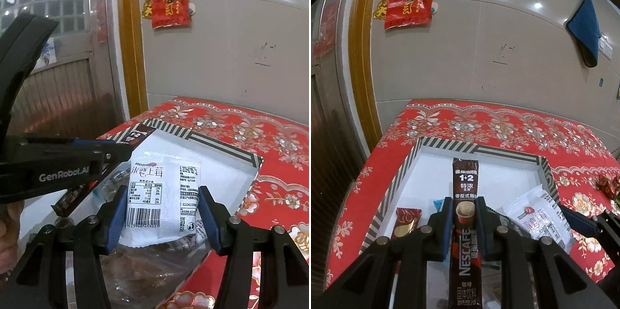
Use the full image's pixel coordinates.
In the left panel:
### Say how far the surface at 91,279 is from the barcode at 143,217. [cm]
6.1 centimetres

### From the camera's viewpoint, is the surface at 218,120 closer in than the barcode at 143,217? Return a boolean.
False

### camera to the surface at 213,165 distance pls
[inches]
9.1 inches

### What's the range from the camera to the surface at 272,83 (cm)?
35.5 centimetres

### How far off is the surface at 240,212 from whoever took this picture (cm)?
16.1 centimetres

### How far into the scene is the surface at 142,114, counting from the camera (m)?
0.436 metres

